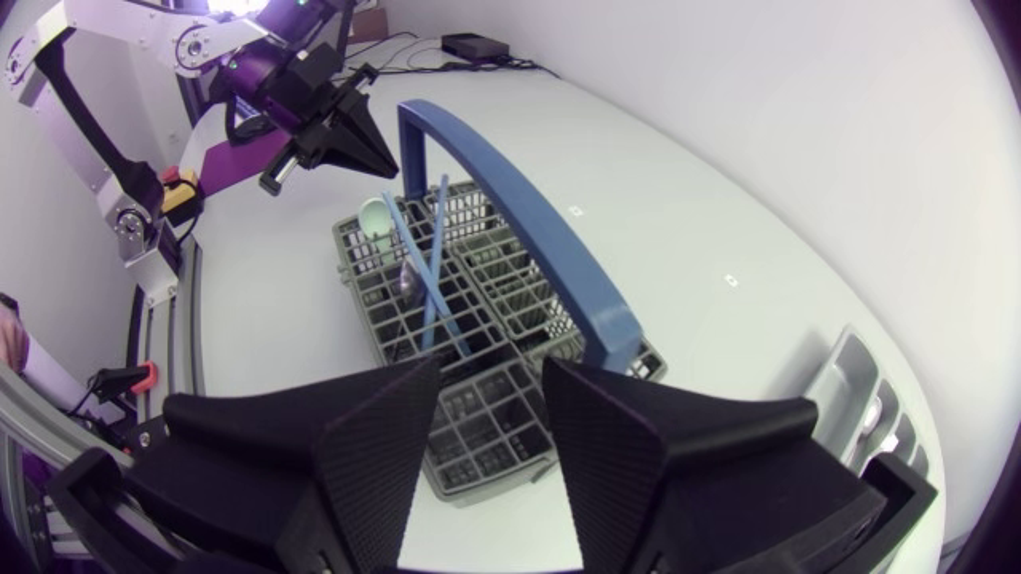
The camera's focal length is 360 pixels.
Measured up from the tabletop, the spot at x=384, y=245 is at 11.4 cm.
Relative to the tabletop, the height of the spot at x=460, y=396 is 11.9 cm.
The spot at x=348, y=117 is 17.1 cm above the tabletop.
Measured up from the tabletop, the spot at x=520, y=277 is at 11.9 cm.
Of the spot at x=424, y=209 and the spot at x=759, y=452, the spot at x=424, y=209 is lower.
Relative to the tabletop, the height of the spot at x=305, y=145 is 16.6 cm.
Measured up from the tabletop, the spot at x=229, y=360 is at 0.0 cm.
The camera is 29.9 cm above the tabletop.
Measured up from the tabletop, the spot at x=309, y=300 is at 0.0 cm.
